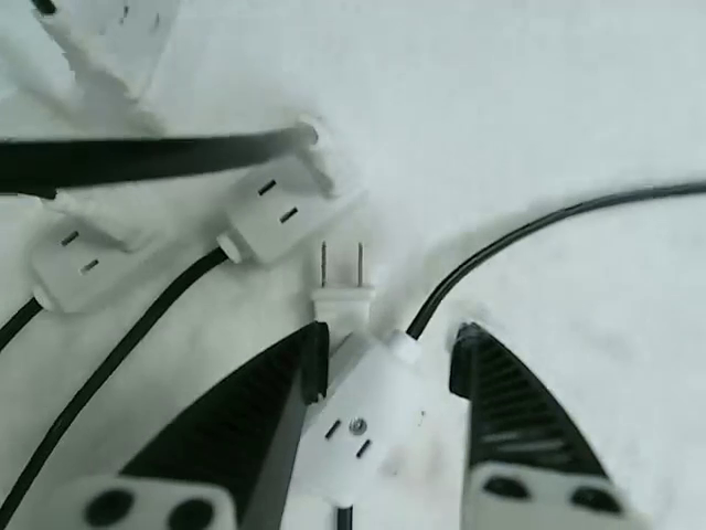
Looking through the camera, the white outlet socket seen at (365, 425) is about 6.4 in away.
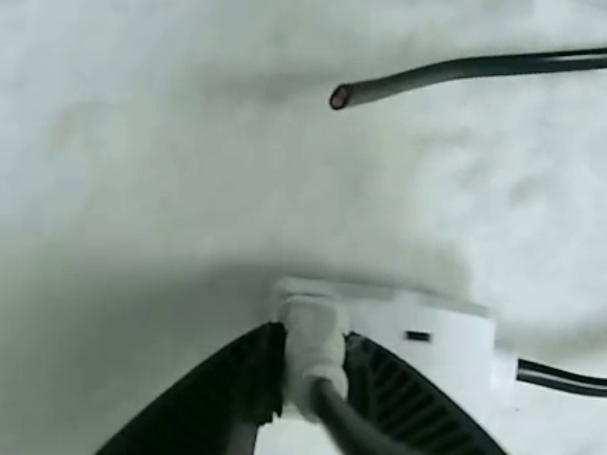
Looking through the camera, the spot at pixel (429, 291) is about 5.4 in away.
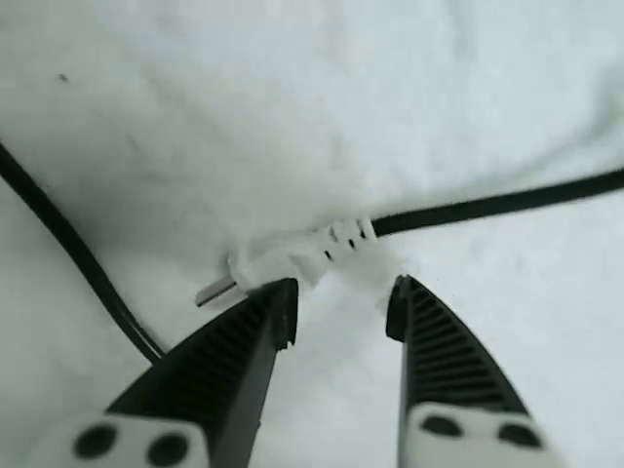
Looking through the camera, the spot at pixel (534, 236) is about 4.6 in away.
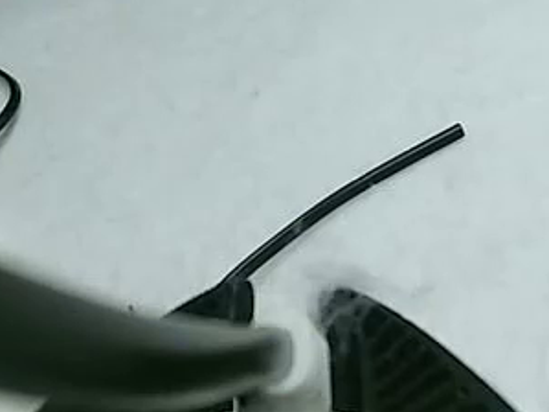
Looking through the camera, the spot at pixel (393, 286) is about 10.4 in away.
